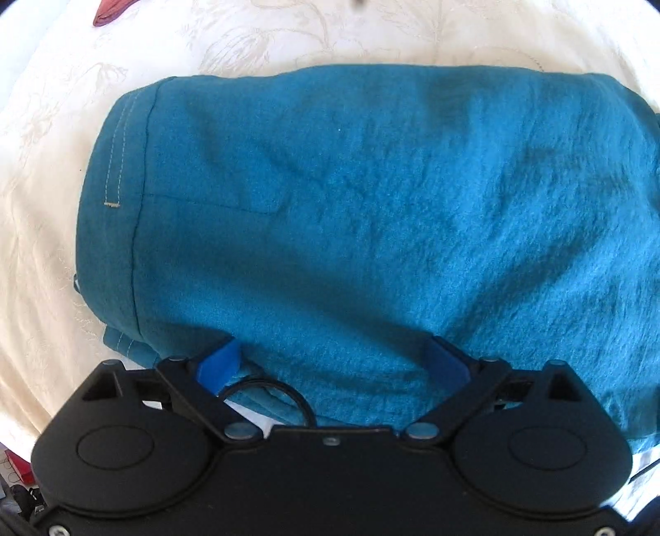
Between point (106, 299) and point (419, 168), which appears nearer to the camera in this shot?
point (419, 168)

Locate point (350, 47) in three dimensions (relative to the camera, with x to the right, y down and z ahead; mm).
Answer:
(9, -114, 128)

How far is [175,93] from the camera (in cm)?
11.3

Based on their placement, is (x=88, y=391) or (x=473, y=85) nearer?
(x=88, y=391)

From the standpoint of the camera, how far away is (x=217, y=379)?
103 millimetres

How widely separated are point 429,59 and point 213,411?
0.551 ft

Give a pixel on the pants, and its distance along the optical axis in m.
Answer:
[371,214], 0.110 m

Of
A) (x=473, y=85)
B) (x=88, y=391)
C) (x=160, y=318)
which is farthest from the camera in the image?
(x=160, y=318)

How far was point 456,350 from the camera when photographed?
0.10m

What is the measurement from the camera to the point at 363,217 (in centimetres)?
11.1

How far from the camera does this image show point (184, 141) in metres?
0.11

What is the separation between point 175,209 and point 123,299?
52 mm

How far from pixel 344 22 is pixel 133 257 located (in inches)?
6.37

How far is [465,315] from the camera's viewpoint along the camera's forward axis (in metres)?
0.12

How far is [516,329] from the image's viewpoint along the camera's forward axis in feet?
0.37

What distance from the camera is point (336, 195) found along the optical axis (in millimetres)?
109

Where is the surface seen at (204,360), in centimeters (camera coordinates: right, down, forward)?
(-4.4, 3.0, 9.5)

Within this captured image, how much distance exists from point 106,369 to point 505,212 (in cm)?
15.3
